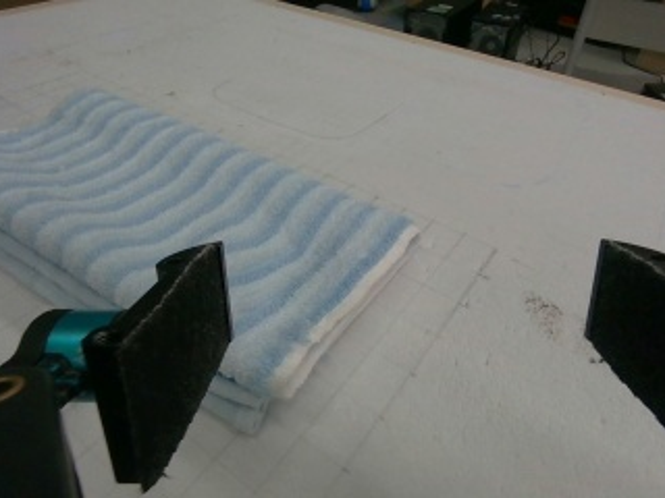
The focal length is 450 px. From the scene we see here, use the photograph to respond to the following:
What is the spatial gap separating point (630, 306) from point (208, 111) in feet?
1.110

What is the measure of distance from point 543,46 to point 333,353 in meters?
2.453

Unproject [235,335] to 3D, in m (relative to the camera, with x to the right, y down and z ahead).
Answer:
(-0.036, 0.033, 0.174)

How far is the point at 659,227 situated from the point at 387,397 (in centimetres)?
20.4

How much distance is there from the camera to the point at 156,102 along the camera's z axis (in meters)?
0.369

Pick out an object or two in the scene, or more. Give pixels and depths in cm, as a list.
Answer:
- towel (140, 208): 23.7 cm

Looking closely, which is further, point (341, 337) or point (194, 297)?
point (341, 337)

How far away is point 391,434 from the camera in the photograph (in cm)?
16.9

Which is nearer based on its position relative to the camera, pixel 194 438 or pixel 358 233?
pixel 194 438

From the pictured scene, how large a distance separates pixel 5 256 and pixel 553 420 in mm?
265

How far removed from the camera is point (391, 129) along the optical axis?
34.1 centimetres

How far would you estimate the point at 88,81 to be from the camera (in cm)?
39.9

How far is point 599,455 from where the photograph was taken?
161 mm

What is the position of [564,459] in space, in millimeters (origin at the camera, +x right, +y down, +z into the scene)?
(85, 78, 160)

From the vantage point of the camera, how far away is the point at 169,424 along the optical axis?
0.076 m

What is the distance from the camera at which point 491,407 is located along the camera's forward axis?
0.175m

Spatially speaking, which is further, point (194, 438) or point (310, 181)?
point (310, 181)

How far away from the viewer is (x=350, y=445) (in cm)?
16.6
